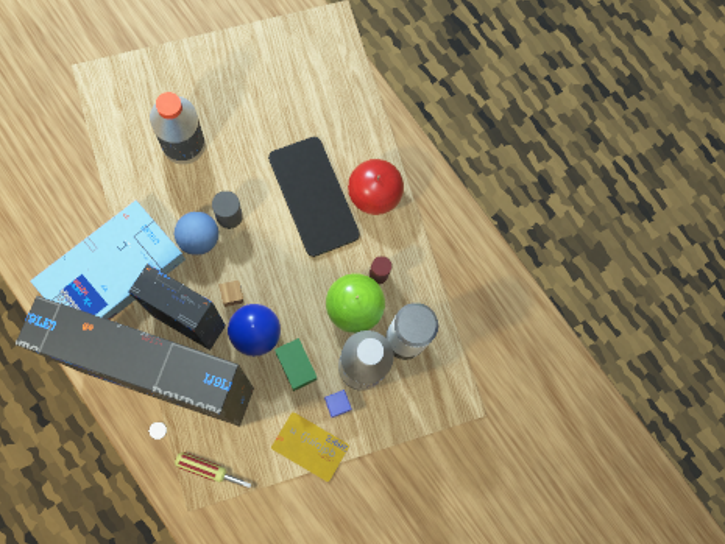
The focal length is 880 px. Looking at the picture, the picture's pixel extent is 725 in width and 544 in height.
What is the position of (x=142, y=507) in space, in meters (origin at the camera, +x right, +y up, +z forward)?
(-0.454, -0.486, 1.850)

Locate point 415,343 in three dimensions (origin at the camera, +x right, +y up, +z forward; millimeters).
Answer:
(62, -84, 1036)

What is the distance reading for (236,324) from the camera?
110.3 centimetres

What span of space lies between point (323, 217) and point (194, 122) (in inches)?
8.27

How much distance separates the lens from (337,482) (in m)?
1.129

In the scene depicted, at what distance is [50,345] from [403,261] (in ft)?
1.604

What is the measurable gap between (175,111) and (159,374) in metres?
0.357

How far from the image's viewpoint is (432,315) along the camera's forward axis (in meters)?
1.044

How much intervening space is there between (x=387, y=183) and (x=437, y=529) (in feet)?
1.467

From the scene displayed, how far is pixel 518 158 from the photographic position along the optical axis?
6.788ft

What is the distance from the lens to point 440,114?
2.080 meters

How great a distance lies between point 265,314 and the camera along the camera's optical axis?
110.9 centimetres

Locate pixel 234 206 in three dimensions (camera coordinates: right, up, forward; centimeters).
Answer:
(-16.3, 8.4, 113.7)

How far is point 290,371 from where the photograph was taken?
111.2cm

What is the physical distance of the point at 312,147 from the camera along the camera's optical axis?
1213 mm

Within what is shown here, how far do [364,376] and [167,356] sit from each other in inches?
10.00

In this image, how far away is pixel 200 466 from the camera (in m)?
1.102
